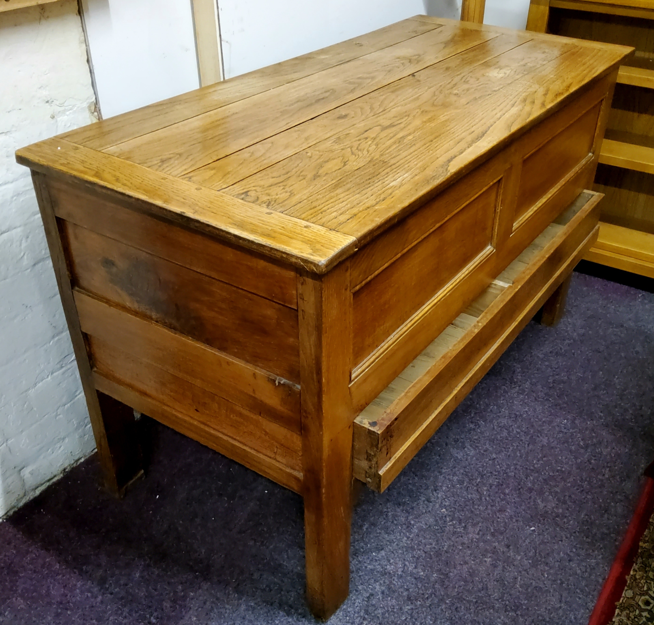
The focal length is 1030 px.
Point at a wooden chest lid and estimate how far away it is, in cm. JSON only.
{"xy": [328, 135], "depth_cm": 199.4}
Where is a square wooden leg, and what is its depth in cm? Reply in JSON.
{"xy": [327, 435], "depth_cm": 179.0}
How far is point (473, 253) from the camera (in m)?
2.129
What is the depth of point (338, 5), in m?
2.763
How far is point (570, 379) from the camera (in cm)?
277.7
